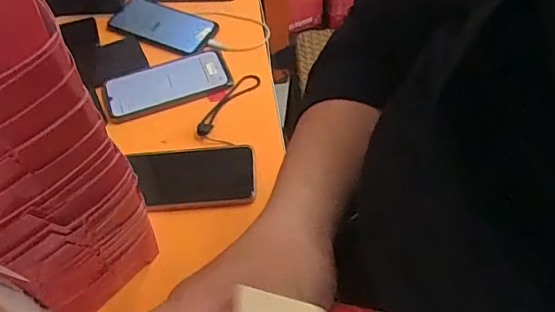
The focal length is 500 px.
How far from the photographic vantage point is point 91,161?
347 millimetres

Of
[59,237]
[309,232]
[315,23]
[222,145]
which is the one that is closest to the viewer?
[309,232]

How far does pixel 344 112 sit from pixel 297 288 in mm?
132

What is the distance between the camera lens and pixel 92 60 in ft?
2.381

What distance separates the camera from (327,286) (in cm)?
22.8

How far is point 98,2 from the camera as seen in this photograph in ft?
2.515

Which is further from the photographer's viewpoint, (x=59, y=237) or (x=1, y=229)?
(x=59, y=237)

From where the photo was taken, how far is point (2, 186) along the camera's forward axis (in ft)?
0.961

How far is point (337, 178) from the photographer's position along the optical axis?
27.6cm

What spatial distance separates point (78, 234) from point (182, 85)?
1.105 ft

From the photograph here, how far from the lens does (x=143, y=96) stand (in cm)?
66.1

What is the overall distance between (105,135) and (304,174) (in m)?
0.152

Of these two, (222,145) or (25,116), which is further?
(222,145)

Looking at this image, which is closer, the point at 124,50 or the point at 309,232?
the point at 309,232

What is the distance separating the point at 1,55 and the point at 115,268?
0.889 ft

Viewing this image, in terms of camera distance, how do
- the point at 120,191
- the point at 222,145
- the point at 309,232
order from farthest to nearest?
1. the point at 222,145
2. the point at 120,191
3. the point at 309,232

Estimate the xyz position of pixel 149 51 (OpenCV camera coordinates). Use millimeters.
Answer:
(-184, -151, 720)

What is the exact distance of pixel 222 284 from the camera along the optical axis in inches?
8.76

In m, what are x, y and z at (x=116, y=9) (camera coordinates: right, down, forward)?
(-0.249, -0.228, 0.774)

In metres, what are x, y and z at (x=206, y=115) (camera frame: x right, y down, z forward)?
(-0.092, -0.053, 0.651)

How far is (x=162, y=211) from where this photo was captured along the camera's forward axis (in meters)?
0.557

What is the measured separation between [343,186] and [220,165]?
35.3 centimetres

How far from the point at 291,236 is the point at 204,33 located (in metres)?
0.546
